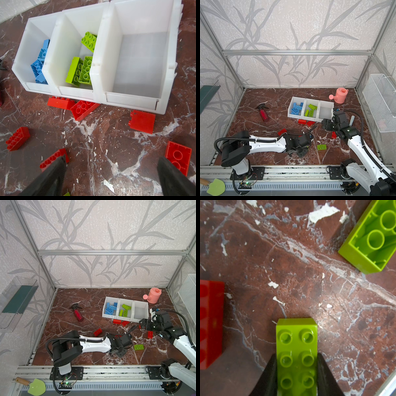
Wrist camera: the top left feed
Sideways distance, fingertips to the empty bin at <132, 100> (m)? 0.042 m to the right
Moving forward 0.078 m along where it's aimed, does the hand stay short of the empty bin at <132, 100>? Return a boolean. true
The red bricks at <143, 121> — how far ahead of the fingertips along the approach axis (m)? 0.093 m
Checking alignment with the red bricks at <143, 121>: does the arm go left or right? right
